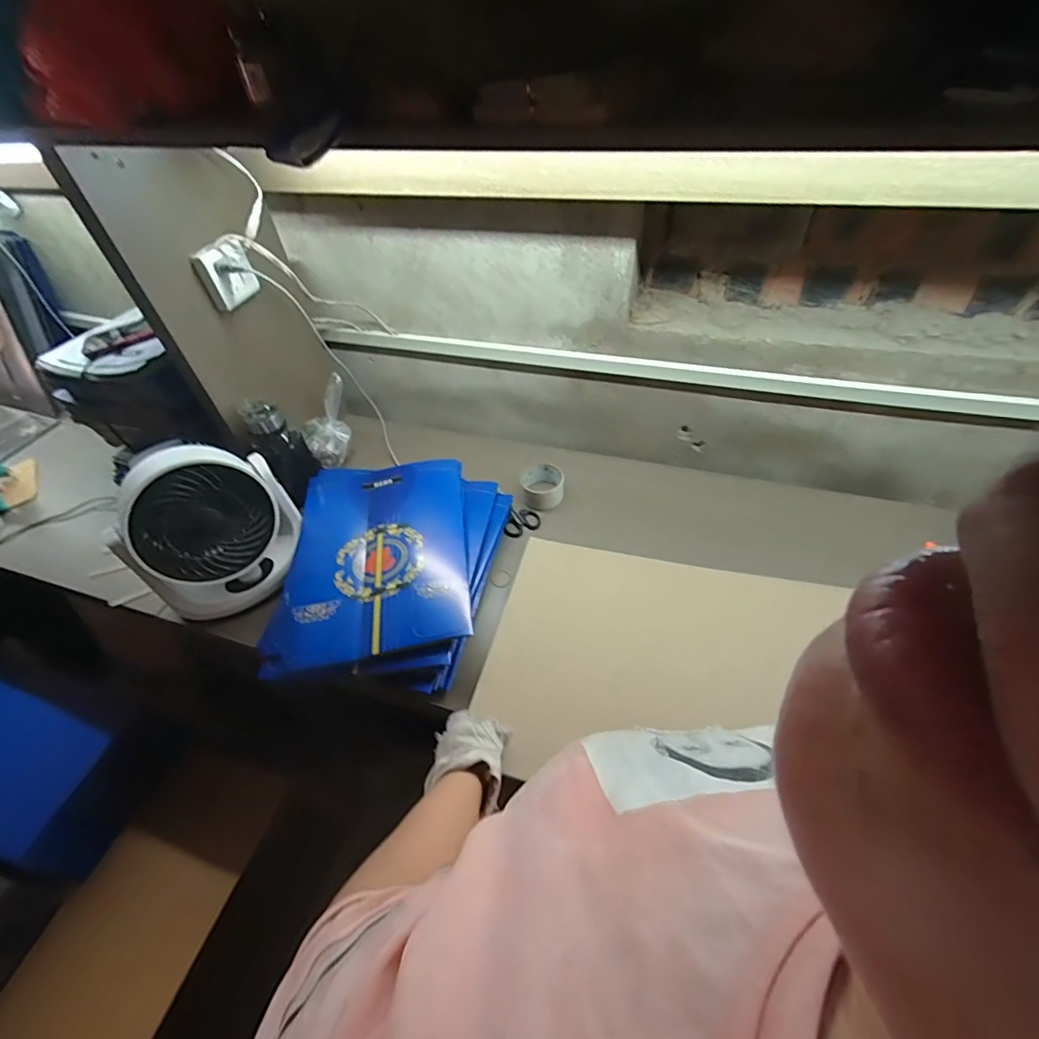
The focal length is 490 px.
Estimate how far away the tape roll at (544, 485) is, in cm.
98.8
